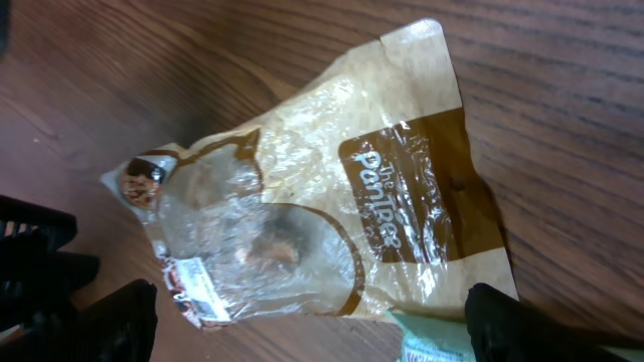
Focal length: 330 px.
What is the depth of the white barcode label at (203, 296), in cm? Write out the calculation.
Actual size ≈ 4.7 cm
Endpoints: (186, 259), (216, 321)
Size in the image = √((216 - 186)² + (321 - 259)²) = 69 px
Depth = focal length · actual size / size in the image = 330 · 4.7 / 69 = 22.5 cm
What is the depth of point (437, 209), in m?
0.155
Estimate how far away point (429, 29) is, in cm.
15.2
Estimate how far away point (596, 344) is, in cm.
14.3
